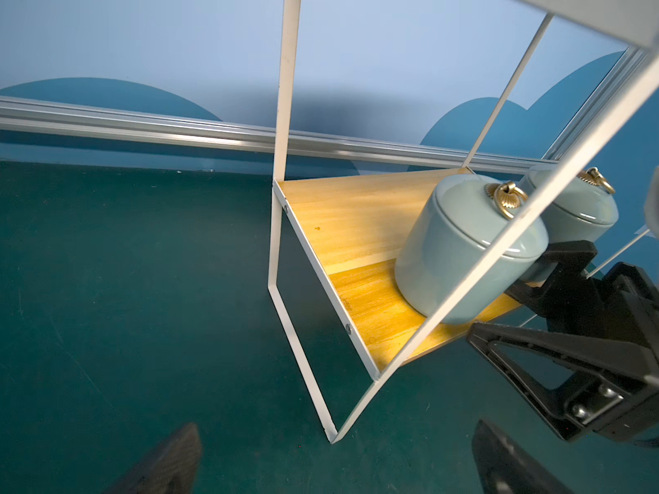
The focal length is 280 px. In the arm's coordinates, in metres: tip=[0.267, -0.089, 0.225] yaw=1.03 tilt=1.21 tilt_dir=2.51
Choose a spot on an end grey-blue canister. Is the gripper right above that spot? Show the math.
End grey-blue canister: pixel (462, 218)
Going straight down, the gripper lands at: (280, 491)
Offset right in the image ≈ 0.070 m
Offset up in the image ≈ 0.098 m
Image right, in the arm's axes = (cos(yaw), sin(yaw)) = (cos(1.03), sin(1.03)) = (0.515, 0.857)
Image up, in the arm's axes = (-sin(yaw), cos(yaw)) = (-0.857, 0.515)
Move = offset right · image right + offset up · image up = 0.070 · (0.515, 0.857) + 0.098 · (-0.857, 0.515) = (-0.048, 0.110) m
Target = tip + move = (0.267, -0.089) + (-0.048, 0.110) = (0.219, 0.021) m
Distance to move = √((-0.048)² + 0.110²) = 0.120 m
Lined up (within 0.02 m)? 0.120 ≥ 0.02, so no
